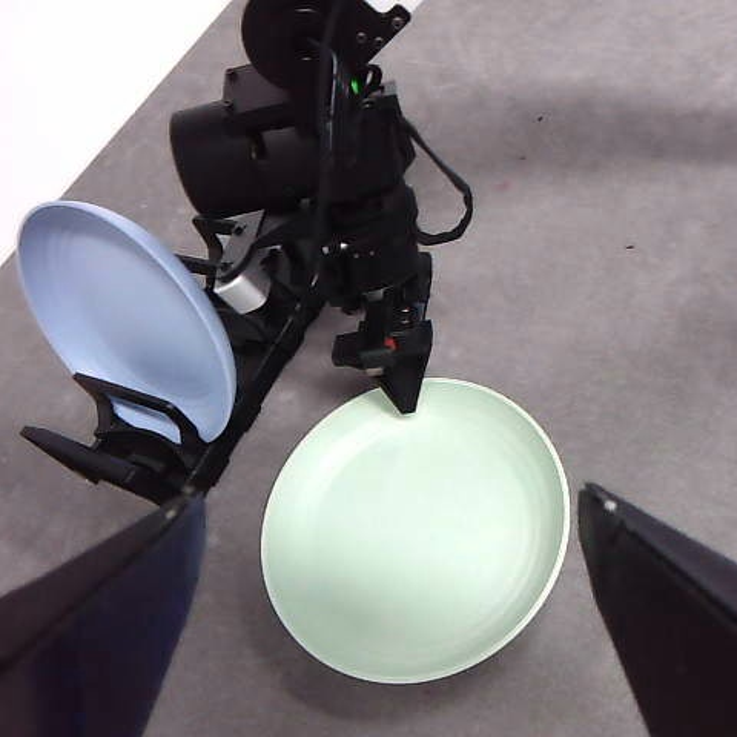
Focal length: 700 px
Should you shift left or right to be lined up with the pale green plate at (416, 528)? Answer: right
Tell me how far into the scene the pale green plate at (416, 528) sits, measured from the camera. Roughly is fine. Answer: 18 inches
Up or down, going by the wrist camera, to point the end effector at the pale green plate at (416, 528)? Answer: down
